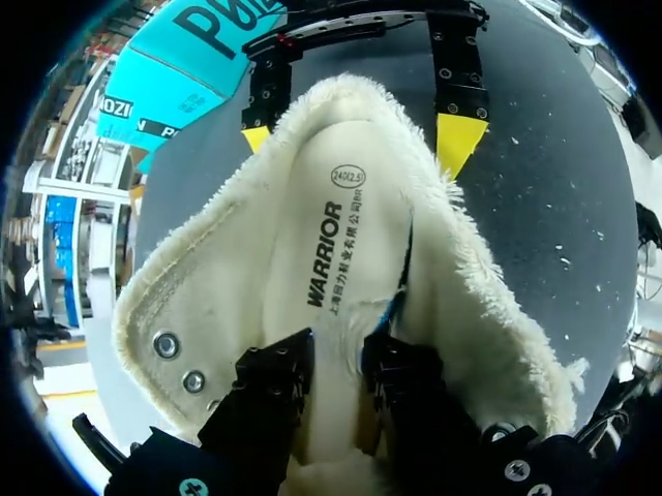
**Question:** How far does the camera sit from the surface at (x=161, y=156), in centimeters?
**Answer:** 25.5

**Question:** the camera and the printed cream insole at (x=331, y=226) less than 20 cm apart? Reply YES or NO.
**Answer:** YES

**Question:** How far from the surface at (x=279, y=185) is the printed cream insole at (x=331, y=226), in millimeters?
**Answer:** 31

